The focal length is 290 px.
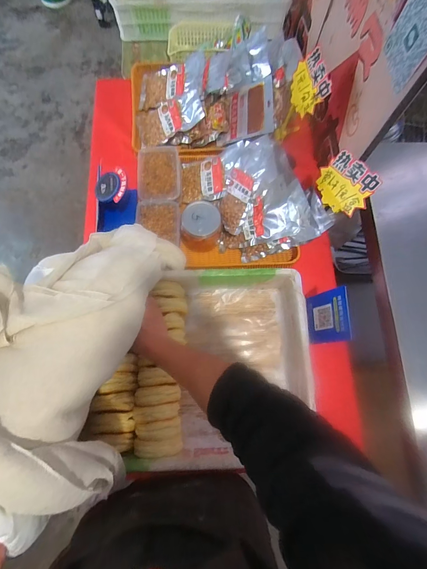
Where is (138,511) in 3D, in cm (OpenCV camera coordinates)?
(-11.4, 34.4, 44.5)

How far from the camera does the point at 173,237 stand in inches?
29.25

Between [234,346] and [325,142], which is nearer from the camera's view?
[234,346]

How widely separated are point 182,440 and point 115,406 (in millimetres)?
165

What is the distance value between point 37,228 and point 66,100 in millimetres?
857

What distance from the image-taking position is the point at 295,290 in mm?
667

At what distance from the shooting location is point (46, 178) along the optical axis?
5.919 feet

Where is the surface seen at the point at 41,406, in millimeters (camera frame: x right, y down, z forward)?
(-202, 144, 345)

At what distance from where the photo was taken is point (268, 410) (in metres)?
0.345

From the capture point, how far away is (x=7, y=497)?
0.294m

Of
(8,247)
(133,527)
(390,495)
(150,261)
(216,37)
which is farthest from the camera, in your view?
(8,247)

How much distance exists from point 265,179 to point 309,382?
48.5 centimetres

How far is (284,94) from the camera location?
0.890 m

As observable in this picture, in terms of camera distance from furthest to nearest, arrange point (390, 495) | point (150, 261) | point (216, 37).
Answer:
point (216, 37)
point (150, 261)
point (390, 495)

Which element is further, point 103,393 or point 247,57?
point 247,57

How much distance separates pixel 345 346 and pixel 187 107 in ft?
2.582

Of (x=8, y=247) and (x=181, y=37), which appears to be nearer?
(x=181, y=37)

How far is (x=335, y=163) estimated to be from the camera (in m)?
0.679

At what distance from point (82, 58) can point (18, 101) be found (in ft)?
1.615

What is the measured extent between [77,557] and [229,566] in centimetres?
26.0

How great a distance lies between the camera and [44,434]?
33.5 cm

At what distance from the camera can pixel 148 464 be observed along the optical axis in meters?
0.579

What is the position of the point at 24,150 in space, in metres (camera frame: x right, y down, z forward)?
(-1.148, -0.815, 1.790)
